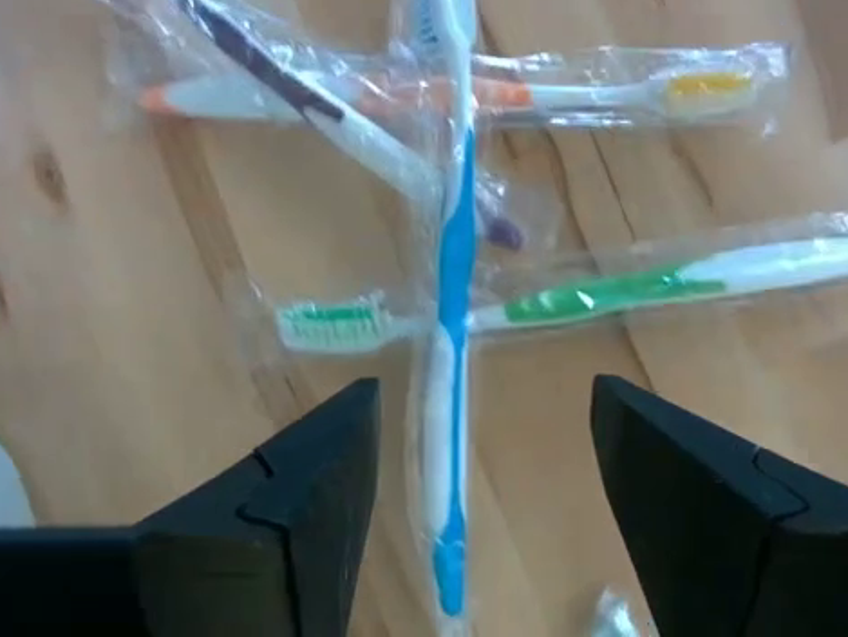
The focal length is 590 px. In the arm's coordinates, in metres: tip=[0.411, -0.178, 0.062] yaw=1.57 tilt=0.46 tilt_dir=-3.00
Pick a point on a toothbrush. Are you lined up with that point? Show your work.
Toothbrush: pixel (357, 328)
Going straight down, the gripper lands at: (495, 389)
Gap right in the picture ≈ -0.040 m
Gap up in the picture ≈ 0.017 m
Picture right, in the arm's axes = (cos(yaw), sin(yaw)) = (cos(1.57), sin(1.57)) = (0.001, 1.000)
Picture up, in the arm's axes = (-sin(yaw), cos(yaw)) = (-1.000, 0.001)
Move = gap right × picture right + gap up × picture up = -0.040 × (0.001, 1.000) + 0.017 × (-1.000, 0.001) = (-0.017, -0.040) m
New position = tip + move = (0.411, -0.178) + (-0.017, -0.040) = (0.394, -0.218) m
Length of the move = √((-0.017)² + (-0.040)²) = 0.043 m
Lined up (within 0.02 m)? 0.043 ≥ 0.02, so no
